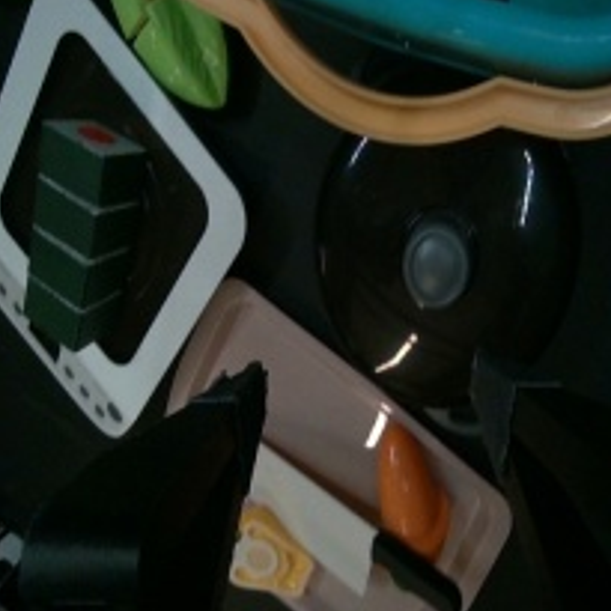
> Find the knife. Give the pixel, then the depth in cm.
column 350, row 540, 28.3 centimeters
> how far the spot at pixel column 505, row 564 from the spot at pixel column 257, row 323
19.3 centimeters
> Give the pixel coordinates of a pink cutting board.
column 305, row 400
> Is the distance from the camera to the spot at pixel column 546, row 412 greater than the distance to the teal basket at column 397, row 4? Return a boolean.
false
